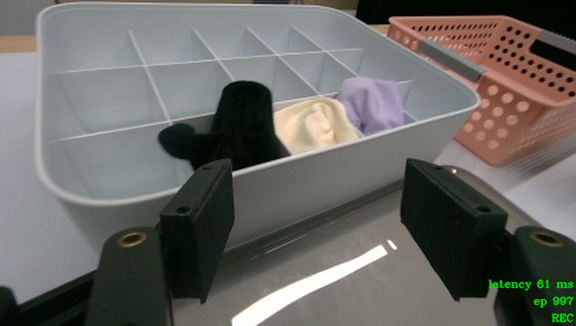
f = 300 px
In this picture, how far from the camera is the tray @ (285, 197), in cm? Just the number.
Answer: 17.6
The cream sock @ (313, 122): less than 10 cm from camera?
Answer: nope
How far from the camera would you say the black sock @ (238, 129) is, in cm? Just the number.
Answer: 16.9
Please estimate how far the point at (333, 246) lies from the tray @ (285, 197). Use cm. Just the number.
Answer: 5.6
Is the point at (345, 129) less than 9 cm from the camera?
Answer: nope
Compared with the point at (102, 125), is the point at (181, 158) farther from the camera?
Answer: nope
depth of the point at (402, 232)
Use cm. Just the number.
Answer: 22.2
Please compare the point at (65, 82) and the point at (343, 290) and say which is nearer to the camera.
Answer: point at (343, 290)
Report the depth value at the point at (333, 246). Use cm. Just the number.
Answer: 20.3
